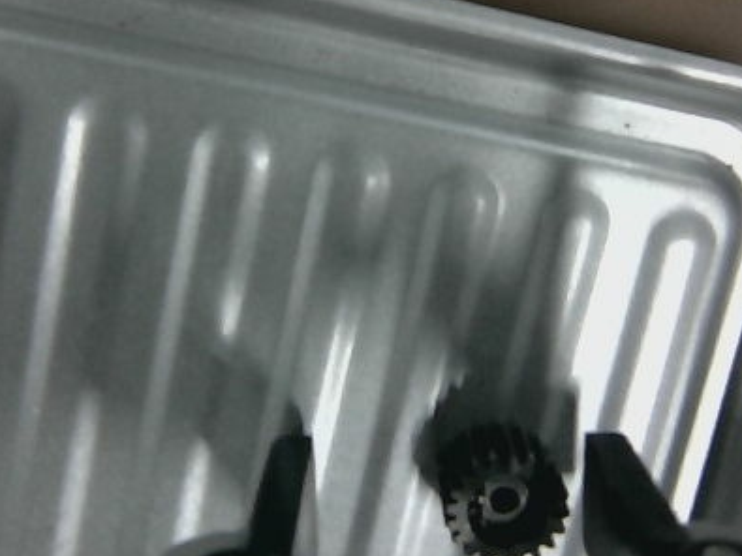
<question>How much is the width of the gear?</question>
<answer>My estimate is 0.8 inches.</answer>
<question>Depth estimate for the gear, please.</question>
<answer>The depth is 6.0 inches.</answer>
